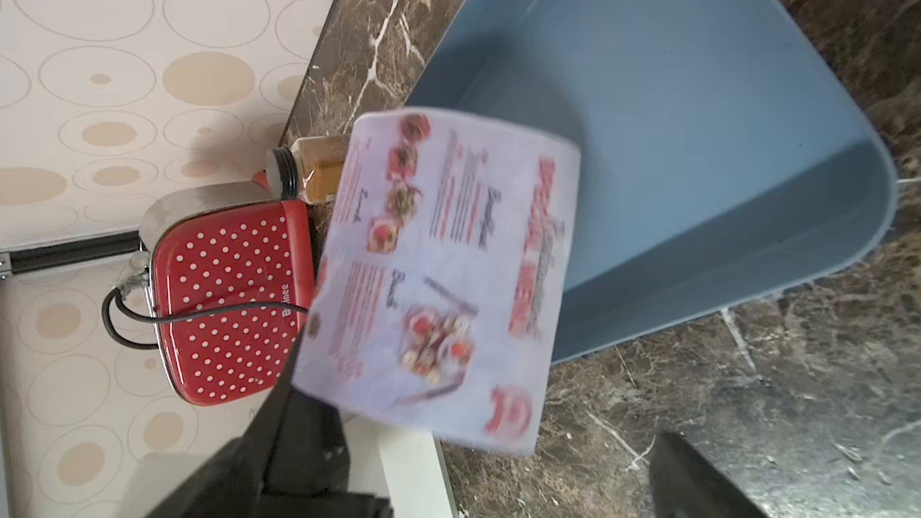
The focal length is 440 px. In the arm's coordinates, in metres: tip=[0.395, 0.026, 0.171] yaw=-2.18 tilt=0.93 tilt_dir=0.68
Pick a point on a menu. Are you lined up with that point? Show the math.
Menu: pixel (441, 282)
Where the gripper would land if it went straight down: (708, 303)
Offset right in the image ≈ -0.093 m
Offset up in the image ≈ -0.007 m, after correcting for the viewing angle (in raw pixels, the point is above the landing spot)
Image right, in the arm's axes = (cos(yaw), sin(yaw)) = (cos(-2.18), sin(-2.18)) = (-0.572, -0.820)
Image up, in the arm's axes = (-sin(yaw), cos(yaw)) = (0.820, -0.572)
Move = offset right × image right + offset up × image up = -0.093 × (-0.572, -0.820) + (-0.007) × (0.820, -0.572) = (0.047, 0.080) m
Target = tip + move = (0.395, 0.026) + (0.047, 0.080) = (0.442, 0.106) m
Length of the move = √(0.047² + 0.080²) = 0.093 m
Lined up (within 0.02 m)? 0.093 ≥ 0.02, so no
